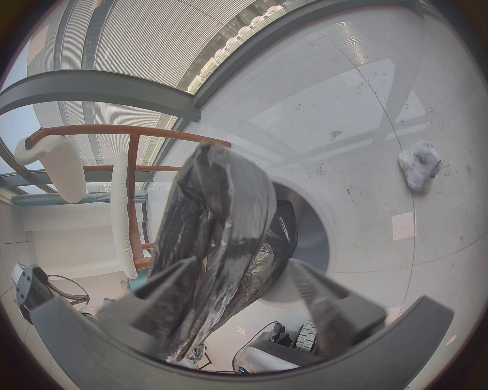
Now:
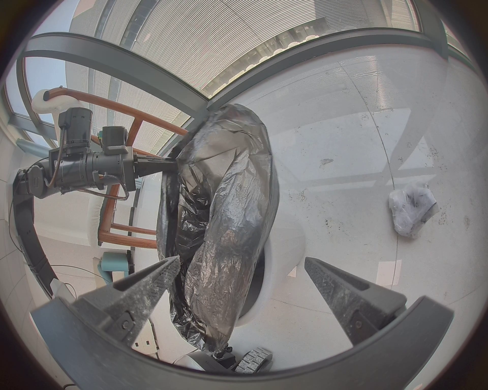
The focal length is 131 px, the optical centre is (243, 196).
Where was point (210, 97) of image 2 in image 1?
[193, 93]
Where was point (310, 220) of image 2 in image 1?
[333, 192]
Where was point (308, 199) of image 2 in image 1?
[326, 173]
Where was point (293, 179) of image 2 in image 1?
[308, 156]
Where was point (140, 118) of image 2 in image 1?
[135, 134]
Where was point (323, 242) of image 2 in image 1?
[349, 209]
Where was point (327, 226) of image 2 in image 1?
[349, 194]
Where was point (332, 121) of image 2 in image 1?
[331, 93]
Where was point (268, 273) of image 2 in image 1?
[335, 248]
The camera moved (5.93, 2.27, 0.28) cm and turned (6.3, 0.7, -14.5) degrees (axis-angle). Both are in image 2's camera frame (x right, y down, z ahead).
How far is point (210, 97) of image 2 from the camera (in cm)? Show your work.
Match in image 1: (193, 93)
Lens distortion: too large to triangulate
Depth ≈ 75.7 cm
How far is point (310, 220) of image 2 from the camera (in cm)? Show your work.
Match in image 1: (333, 192)
Lens distortion: too large to triangulate
Depth ≈ 31.4 cm
